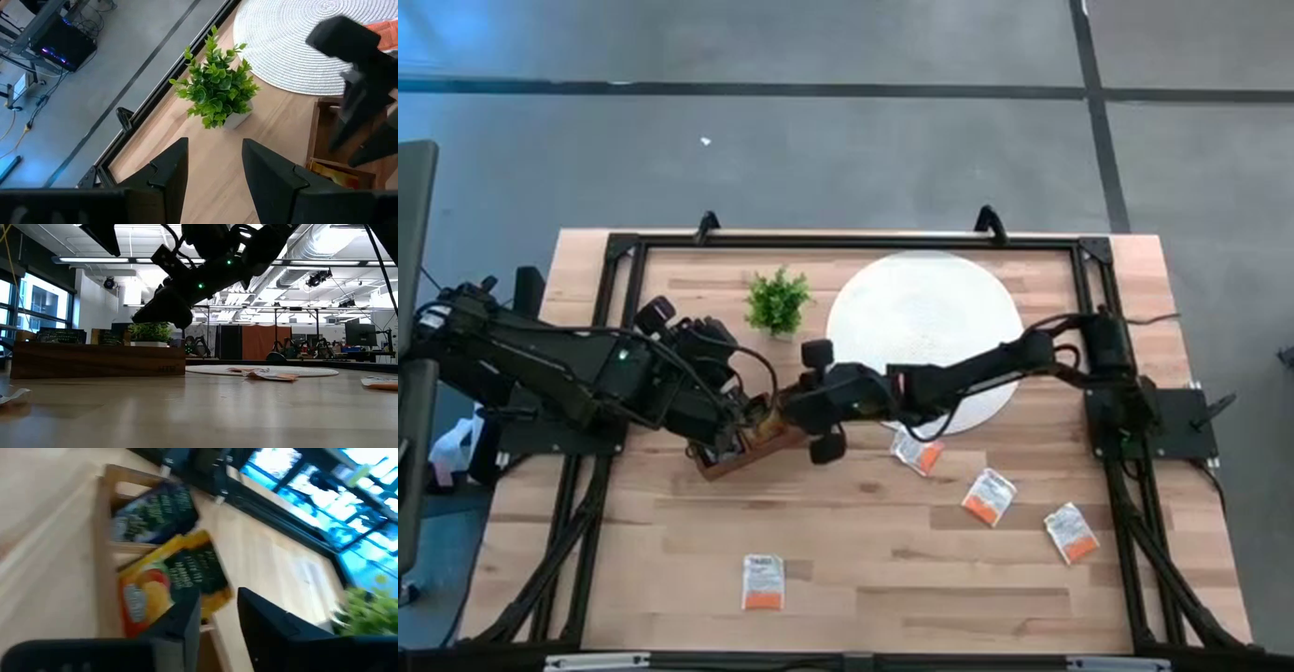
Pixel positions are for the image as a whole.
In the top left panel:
Query: State the distance between the gripper fingertips and the plant near (217, 87).
Result: The plant near (217, 87) is 6.4 in away.
